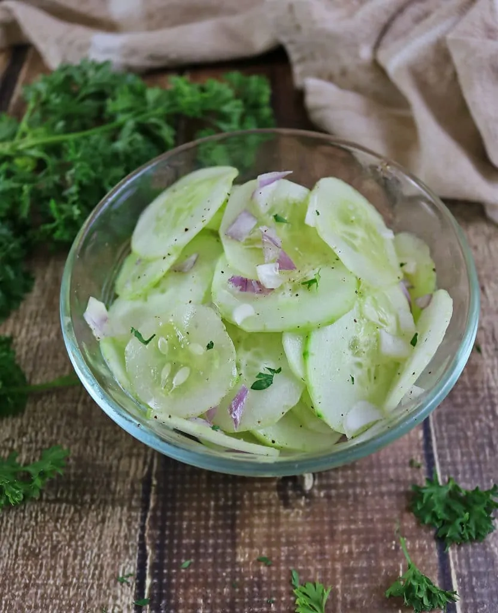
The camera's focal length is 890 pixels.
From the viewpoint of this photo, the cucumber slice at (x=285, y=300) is 316 mm away.
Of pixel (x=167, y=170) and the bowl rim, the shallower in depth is the bowl rim.
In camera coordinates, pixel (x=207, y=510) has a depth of 341 mm.
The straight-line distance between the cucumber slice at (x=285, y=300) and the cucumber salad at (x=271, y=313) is 8 mm.
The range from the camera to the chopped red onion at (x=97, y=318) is 341 mm.
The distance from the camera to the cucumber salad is 312 mm.
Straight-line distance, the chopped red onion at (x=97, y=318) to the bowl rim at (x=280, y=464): 93 mm.
